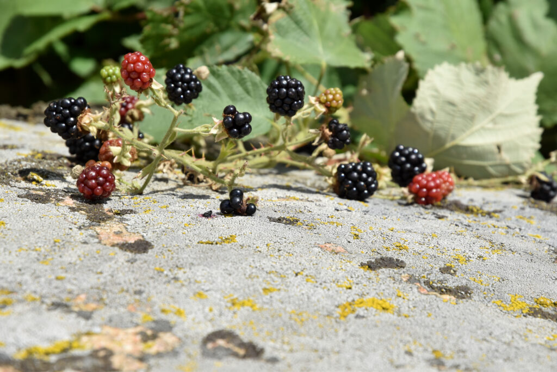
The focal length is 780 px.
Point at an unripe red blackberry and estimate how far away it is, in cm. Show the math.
Position in the image: (431, 187)
Opposite edges: (410, 191), (454, 180)
Apparent span = √((454 - 410)² + (191 - 180)²) = 45 px
True span ≈ 1.8 cm
Distance = focal length · true span / apparent span = 780 · 1.8 / 45 = 31.2 cm
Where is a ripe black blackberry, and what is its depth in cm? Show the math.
Position in the image: (356, 181)
Opposite edges: (335, 183), (376, 178)
Apparent span = √((376 - 335)² + (183 - 178)²) = 41 px
True span ≈ 1.6 cm
Distance = focal length · true span / apparent span = 780 · 1.6 / 41 = 30.4 cm
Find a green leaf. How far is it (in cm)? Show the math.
Position in the image: (475, 120)
Opposite edges: (408, 115), (540, 129)
Apparent span = √((540 - 408)² + (129 - 115)²) = 133 px
True span ≈ 6.0 cm
Distance = focal length · true span / apparent span = 780 · 6.0 / 133 = 35.2 cm
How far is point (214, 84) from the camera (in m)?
0.321
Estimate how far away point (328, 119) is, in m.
0.299
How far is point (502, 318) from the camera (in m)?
0.227
